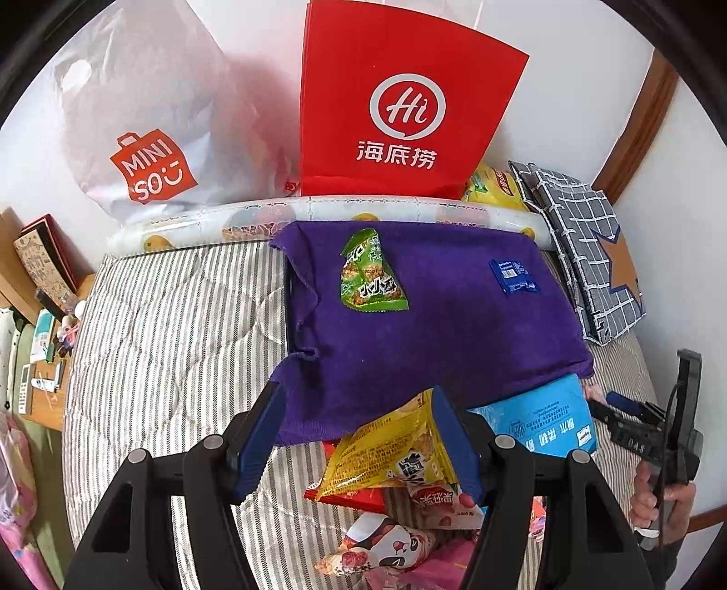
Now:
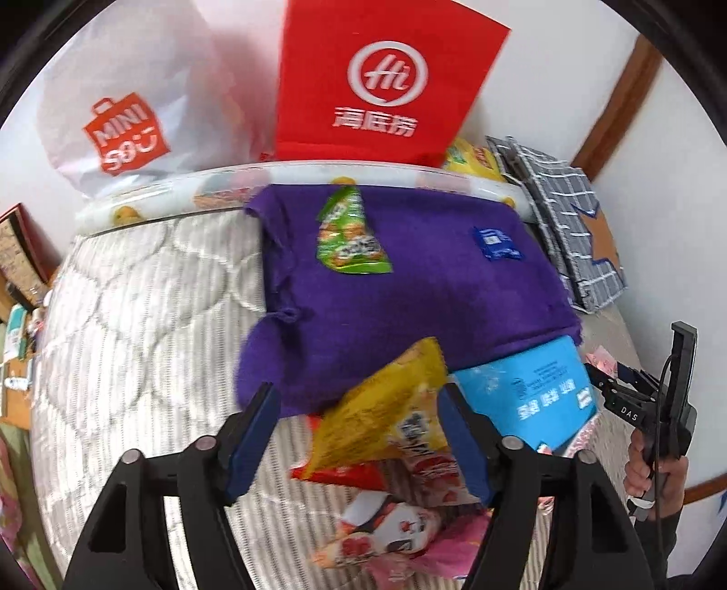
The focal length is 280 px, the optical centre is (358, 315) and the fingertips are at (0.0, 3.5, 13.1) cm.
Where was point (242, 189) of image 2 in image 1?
[267, 224]
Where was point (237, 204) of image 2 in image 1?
[263, 237]
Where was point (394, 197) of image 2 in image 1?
[414, 232]
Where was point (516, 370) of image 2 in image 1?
[516, 411]
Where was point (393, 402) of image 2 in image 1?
[394, 444]
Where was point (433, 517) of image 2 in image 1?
[426, 539]
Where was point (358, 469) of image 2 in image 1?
[365, 494]
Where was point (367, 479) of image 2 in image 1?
[372, 502]
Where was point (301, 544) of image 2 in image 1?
[310, 553]
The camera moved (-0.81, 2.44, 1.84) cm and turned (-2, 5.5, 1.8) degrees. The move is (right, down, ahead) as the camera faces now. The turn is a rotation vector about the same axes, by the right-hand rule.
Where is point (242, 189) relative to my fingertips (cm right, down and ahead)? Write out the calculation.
Match in image 1: (267, 224)
Lens distortion: too large to triangulate
Estimated depth ≈ 24.2 cm
Right of the camera ≈ -11.6 cm
Down from the camera ≈ -12.7 cm
From the fingertips = (right, down, depth) − fingertips = (-11.6, -12.7, 24.2) − (0.0, 3.5, 13.1) = (-11.6, -16.2, 11.1) cm
If I closed now, would that point be between the fingertips? no
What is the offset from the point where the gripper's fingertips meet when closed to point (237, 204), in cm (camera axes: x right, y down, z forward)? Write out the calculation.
Match in image 1: (263, 237)
Lens distortion: too large to triangulate
Estimated depth ≈ 25.9 cm
Right of the camera ≈ -12.8 cm
Down from the camera ≈ -11.7 cm
From the fingertips = (right, down, depth) − fingertips = (-12.8, -11.7, 25.9) − (0.0, 3.5, 13.1) = (-12.8, -15.2, 12.8) cm
If I closed now, would that point be between the fingertips? no
